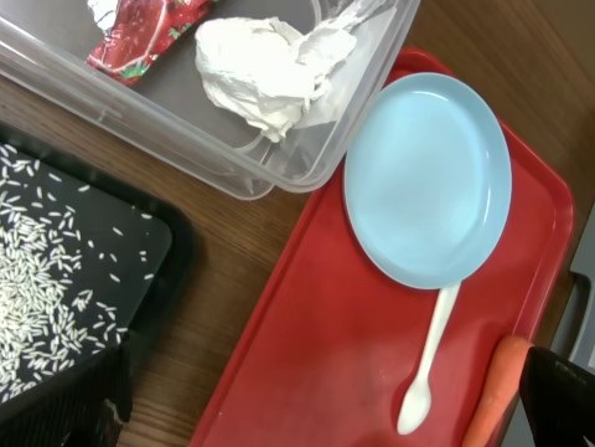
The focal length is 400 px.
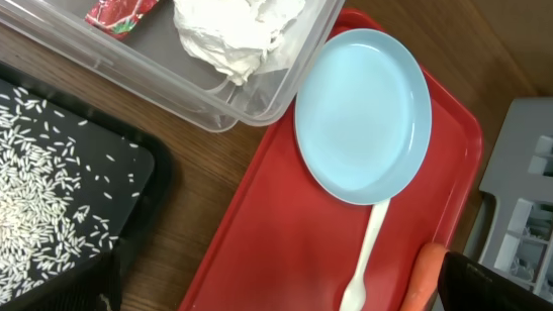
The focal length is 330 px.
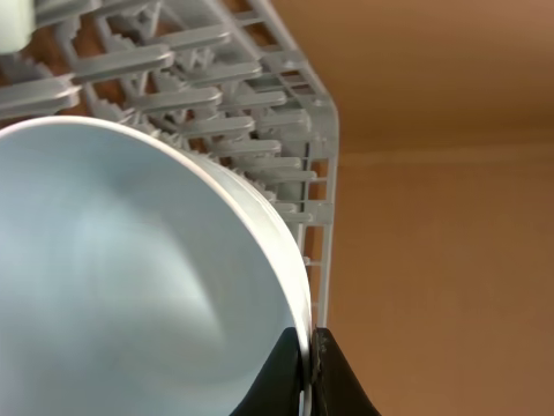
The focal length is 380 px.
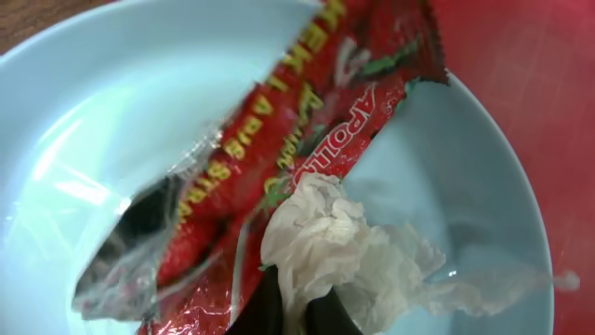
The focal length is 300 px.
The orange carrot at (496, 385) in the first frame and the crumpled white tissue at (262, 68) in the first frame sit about 361 mm from each other.
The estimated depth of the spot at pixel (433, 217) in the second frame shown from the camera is 426 mm.
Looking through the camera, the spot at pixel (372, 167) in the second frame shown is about 370 mm away.
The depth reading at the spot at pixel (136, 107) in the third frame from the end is 267 mm.
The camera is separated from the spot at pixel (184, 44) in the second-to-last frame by 304 mm.
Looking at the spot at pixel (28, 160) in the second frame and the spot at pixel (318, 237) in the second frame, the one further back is the spot at pixel (318, 237) in the second frame.
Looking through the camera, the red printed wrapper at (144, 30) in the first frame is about 251 mm away.
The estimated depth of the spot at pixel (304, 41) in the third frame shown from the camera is 416 mm.
